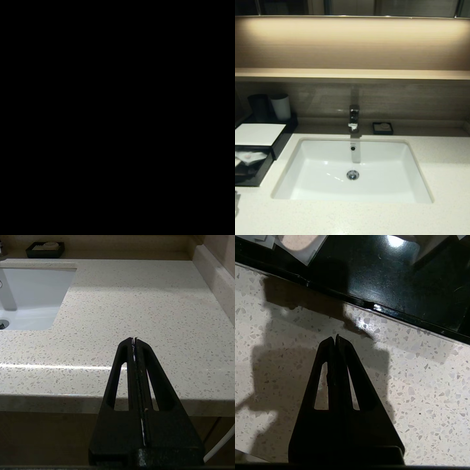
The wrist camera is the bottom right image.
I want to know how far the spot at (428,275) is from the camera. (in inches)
Estimated at 6.7 in.
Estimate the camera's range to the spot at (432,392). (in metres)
Approximately 0.193 m.
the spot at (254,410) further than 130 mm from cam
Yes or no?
Yes
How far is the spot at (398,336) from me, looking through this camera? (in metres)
That's 0.184 m.
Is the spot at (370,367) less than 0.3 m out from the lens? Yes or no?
Yes
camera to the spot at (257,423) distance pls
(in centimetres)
I'd estimate 18.4 cm.
